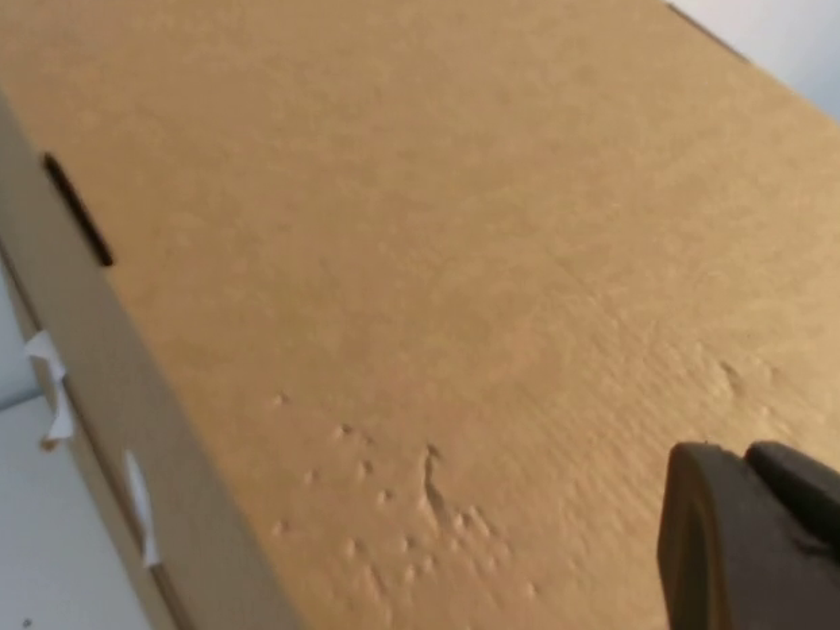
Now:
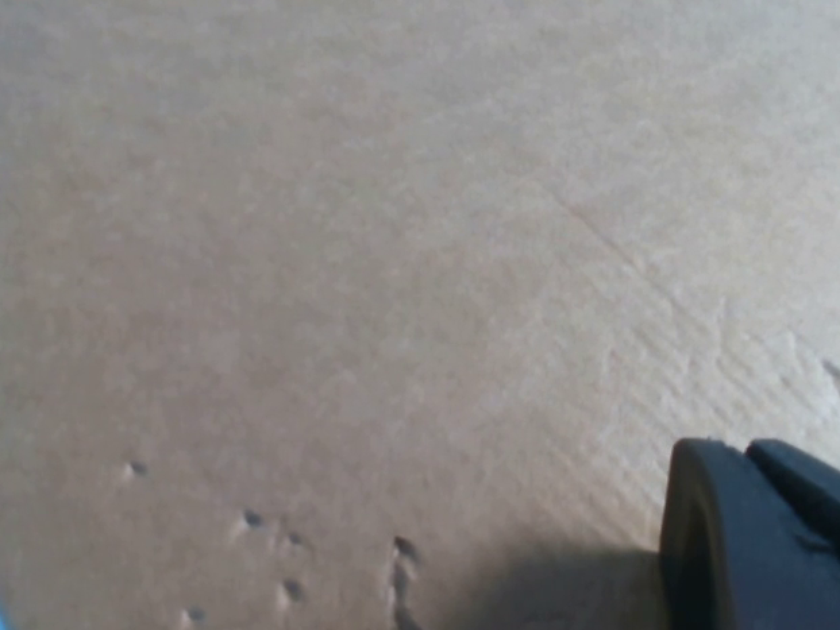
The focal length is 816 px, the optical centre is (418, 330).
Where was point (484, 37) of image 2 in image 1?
[506, 146]
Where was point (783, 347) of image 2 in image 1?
[693, 353]
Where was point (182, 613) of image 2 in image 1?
[306, 474]
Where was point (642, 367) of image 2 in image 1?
[592, 360]
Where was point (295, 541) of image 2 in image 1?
[369, 442]
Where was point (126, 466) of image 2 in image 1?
[278, 397]
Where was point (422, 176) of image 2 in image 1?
[457, 238]
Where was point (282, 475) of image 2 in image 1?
[364, 407]
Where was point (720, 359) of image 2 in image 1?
[647, 358]
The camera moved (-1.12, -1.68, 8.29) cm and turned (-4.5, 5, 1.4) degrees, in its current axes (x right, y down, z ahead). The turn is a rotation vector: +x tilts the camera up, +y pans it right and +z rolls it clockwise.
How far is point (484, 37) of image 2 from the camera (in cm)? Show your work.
In image 1: (506, 146)
Lens distortion: small
With the camera's turn undone = (506, 146) rotated by (4.5, -5, -1.4) degrees = (430, 77)
Disparity in x = 430 - 484 = -54 px
Pixels from centre = 430 - 418 = 12 px
Depth = (focal length * move right - pixels from centre * move ahead) / disparity = (816 * (-1.12) - 12 * 8.29) / (-54) = (-913.92 - 99.48) / (-54) = -1013.4 / (-54) = 18.8 cm
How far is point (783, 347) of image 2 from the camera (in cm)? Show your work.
In image 1: (693, 353)
Lens distortion: small
With the camera's turn undone = (693, 353) rotated by (4.5, -5, -1.4) degrees = (616, 283)
Disparity in x = 616 - 783 = -167 px
Pixels from centre = 616 - 418 = 198 px
Depth = (focal length * move right - pixels from centre * move ahead) / disparity = (816 * (-1.12) - 198 * 8.29) / (-167) = (-913.92 - 1641.42) / (-167) = -2555.34 / (-167) = 15.3 cm
